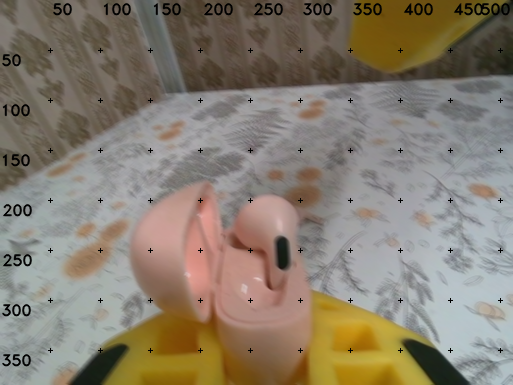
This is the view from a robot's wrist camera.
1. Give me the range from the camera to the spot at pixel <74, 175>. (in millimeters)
470 millimetres.
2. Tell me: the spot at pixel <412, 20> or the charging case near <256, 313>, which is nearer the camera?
The charging case near <256, 313>.
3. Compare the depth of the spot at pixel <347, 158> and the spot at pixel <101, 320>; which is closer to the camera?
The spot at pixel <101, 320>.
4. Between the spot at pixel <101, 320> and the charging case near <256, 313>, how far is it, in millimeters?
231 millimetres.
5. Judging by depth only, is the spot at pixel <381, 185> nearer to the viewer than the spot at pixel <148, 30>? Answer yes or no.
Yes.
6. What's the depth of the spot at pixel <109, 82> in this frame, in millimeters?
655 millimetres.
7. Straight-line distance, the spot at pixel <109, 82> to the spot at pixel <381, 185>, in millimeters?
600 millimetres.
